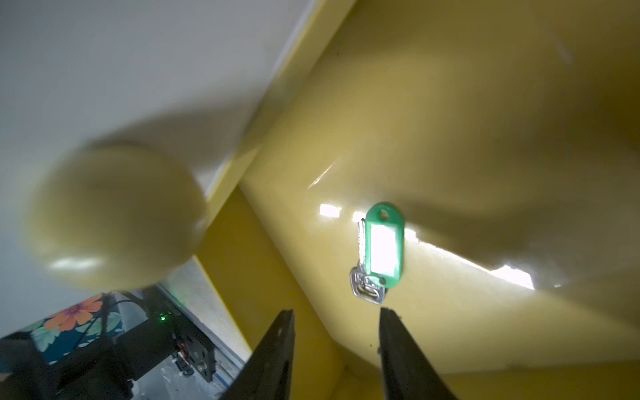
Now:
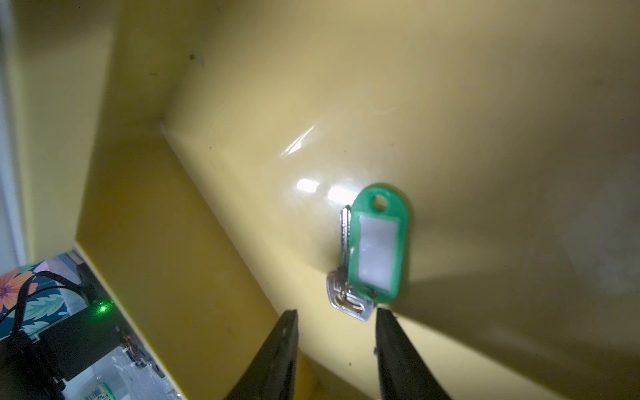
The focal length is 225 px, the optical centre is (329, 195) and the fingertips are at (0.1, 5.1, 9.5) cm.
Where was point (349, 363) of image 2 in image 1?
[370, 345]
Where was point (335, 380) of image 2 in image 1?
[360, 362]
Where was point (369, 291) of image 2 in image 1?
[381, 280]
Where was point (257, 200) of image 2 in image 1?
[298, 218]
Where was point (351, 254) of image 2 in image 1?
[366, 253]
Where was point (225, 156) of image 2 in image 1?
[276, 188]
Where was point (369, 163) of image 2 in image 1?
[375, 188]
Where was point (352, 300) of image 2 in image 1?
[369, 288]
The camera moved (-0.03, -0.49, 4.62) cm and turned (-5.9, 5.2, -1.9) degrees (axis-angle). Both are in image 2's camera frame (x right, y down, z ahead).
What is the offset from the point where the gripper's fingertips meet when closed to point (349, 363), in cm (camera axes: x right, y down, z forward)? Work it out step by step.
Match in image 1: (370, 345)
Lens distortion: small
Corrected for the turn = (370, 345) rotated by (5.9, -5.2, 1.9) degrees = (343, 313)
Disparity in y = 313 - 363 = -50 px
Pixels from centre = 313 - 195 = 118 px
Depth = (focal length * move down - pixels from centre * move ahead) / disparity = (225 * (-0.49) - 118 * 4.62) / (-50) = (-110.25 - 545.16) / (-50) = -655.41 / (-50) = 13.1 cm
Right of the camera: about 1.1 cm
Down from the camera: about 9.2 cm
Offset = (right, down, depth) - fingertips = (1.1, 9.2, 13.1) - (0.1, 5.1, 9.5) = (1.0, 4.1, 3.6) cm
Between the fingers? no
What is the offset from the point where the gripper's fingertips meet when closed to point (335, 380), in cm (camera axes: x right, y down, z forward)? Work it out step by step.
Match in image 1: (360, 362)
Lens distortion: small
Corrected for the turn = (360, 362) rotated by (5.9, -5.2, 1.9) degrees = (333, 328)
Disparity in y = 328 - 380 = -52 px
Pixels from centre = 328 - 195 = 133 px
Depth = (focal length * move down - pixels from centre * move ahead) / disparity = (225 * (-0.49) - 133 * 4.62) / (-52) = (-110.25 - 614.46) / (-52) = -724.71 / (-52) = 13.9 cm
Right of the camera: about 0.4 cm
Down from the camera: about 10.8 cm
Offset = (right, down, depth) - fingertips = (0.4, 10.8, 13.9) - (0.1, 5.1, 9.5) = (0.3, 5.7, 4.4) cm
Between the fingers? no
